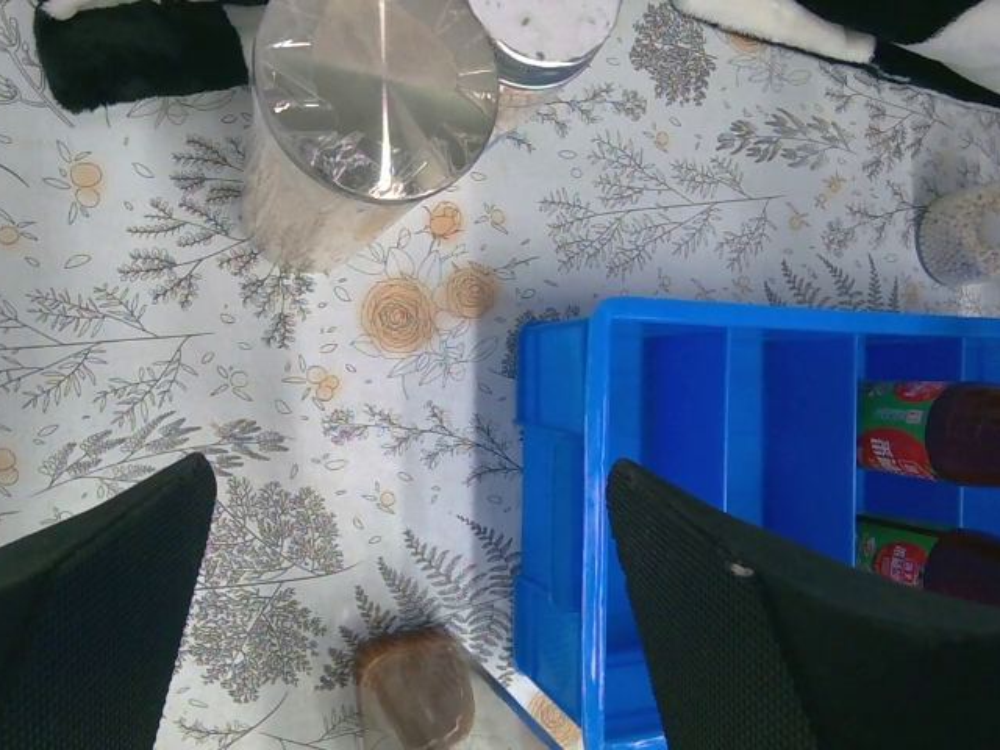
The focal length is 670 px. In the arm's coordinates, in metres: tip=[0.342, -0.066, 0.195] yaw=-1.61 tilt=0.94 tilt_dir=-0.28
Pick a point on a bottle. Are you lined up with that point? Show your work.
Bottle: pixel (967, 433)
Going straight down, the gripper lands at: (298, 431)
Error right in the picture ≈ 0.299 m
Error up in the picture ≈ 0.000 m
Picture right, in the arm's axes = (cos(yaw), sin(yaw)) = (cos(-1.61), sin(-1.61)) = (-0.039, -0.999)
Picture up, in the arm's axes = (-sin(yaw), cos(yaw)) = (0.999, -0.039)
Move = error right × picture right + error up × picture up = 0.299 × (-0.039, -0.999) + 0.000 × (0.999, -0.039) = (-0.012, -0.299) m
Goal = tip + move = (0.342, -0.066) + (-0.012, -0.299) = (0.330, -0.365) m
Distance to move = √((-0.012)² + (-0.299)²) = 0.299 m
Lined up (within 0.02 m)? 0.299 ≥ 0.02, so no
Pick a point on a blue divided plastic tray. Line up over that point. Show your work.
Blue divided plastic tray: pixel (702, 389)
Going straight down, the gripper lands at: (298, 431)
Error right in the picture ≈ 0.196 m
Error up in the picture ≈ 0.021 m
Picture right, in the arm's axes = (cos(yaw), sin(yaw)) = (cos(-1.61), sin(-1.61)) = (-0.039, -0.999)
Picture up, in the arm's axes = (-sin(yaw), cos(yaw)) = (0.999, -0.039)
Move = error right × picture right + error up × picture up = 0.196 × (-0.039, -0.999) + 0.021 × (0.999, -0.039) = (0.013, -0.197) m
Goal = tip + move = (0.342, -0.066) + (0.013, -0.197) = (0.355, -0.263) m
Distance to move = √(0.013² + (-0.197)²) = 0.197 m
Lined up before the move (within 0.02 m)? 0.197 ≥ 0.02, so no
